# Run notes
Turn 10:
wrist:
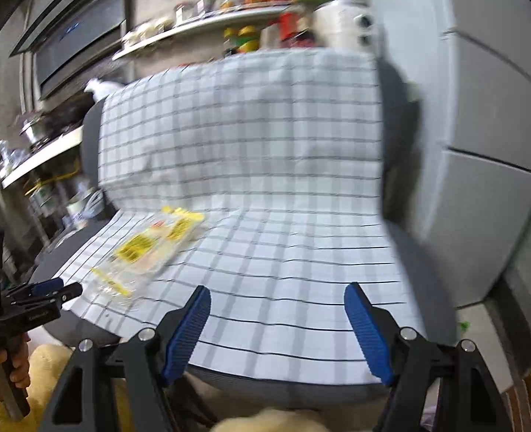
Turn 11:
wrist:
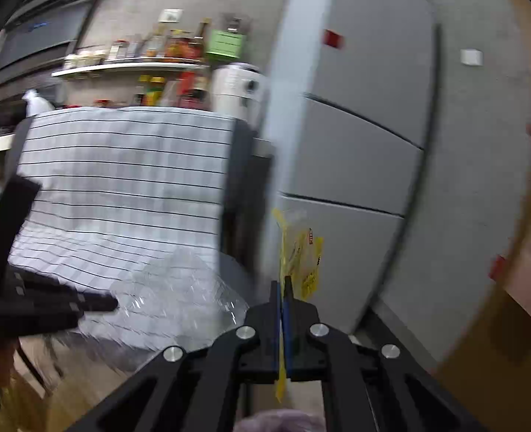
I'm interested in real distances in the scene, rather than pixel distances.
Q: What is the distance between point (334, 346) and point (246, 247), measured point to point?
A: About 71.8 cm, straight-line.
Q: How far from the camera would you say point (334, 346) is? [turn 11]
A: About 6.3 cm from the camera.
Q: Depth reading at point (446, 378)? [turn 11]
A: Maybe 44.1 cm.
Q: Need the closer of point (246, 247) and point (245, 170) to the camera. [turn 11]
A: The closer one is point (245, 170).
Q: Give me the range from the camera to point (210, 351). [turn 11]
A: Point (210, 351) sits about 6.2 cm away.
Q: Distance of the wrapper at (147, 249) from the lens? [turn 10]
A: It's roughly 35.1 cm from the lens.
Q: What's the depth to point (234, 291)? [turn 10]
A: Roughly 27.7 cm.
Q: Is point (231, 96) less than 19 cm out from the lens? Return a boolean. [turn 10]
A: false
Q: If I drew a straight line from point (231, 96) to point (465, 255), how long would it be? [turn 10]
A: Roughly 74.7 cm.
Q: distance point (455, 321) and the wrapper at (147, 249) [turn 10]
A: Approximately 48.2 cm.
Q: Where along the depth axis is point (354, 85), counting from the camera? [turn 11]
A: Its depth is about 52.5 cm.
